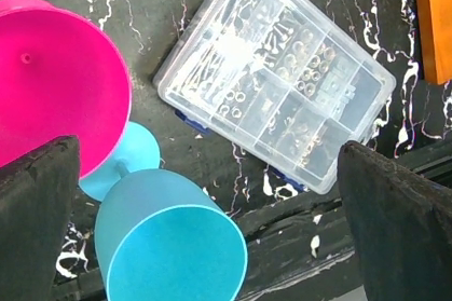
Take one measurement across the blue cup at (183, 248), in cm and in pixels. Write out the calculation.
Physical span ~ 7.8 cm
Edge pixels: (101, 269), (240, 234)
Span in pixels = sqrt((240 - 101)**2 + (269 - 234)**2) = 143 px
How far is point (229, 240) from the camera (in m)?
0.27
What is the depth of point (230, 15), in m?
0.37
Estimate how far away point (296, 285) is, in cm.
52.0
